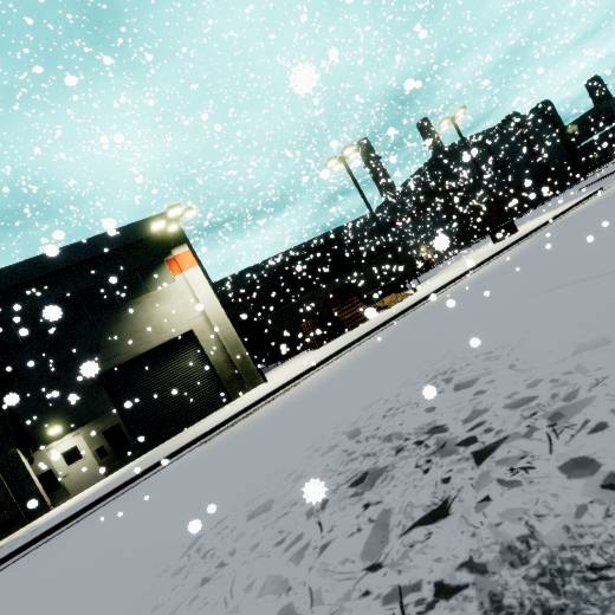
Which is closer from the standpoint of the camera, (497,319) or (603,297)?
(603,297)

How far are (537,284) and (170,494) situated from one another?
400 inches

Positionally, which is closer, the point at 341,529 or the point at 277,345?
the point at 341,529

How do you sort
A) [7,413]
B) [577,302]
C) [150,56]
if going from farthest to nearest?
1. [7,413]
2. [150,56]
3. [577,302]

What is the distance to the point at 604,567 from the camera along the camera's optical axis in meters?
1.93

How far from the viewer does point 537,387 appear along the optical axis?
4219mm

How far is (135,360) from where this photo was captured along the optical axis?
1997 cm

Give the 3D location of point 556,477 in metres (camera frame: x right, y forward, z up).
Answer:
(1.89, 2.75, -1.29)

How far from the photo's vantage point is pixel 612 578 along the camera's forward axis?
1.86m

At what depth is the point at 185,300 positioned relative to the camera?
69.1ft

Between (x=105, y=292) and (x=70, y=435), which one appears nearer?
(x=70, y=435)

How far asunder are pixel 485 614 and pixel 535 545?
54cm

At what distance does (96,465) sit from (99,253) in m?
10.4

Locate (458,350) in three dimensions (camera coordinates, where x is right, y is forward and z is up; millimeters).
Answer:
(3015, 7415, -879)

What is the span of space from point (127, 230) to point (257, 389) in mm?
10980

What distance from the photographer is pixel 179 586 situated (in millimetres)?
4301

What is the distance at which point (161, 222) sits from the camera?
19608mm

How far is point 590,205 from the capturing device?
68.1ft

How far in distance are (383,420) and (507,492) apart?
3.08 meters

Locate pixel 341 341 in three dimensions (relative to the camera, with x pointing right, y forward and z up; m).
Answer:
(1.77, 19.51, -1.80)

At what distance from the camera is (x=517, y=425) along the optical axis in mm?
3706

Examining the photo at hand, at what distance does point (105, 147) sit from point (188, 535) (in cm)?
1099

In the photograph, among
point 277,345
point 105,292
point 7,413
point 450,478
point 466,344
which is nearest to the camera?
point 450,478
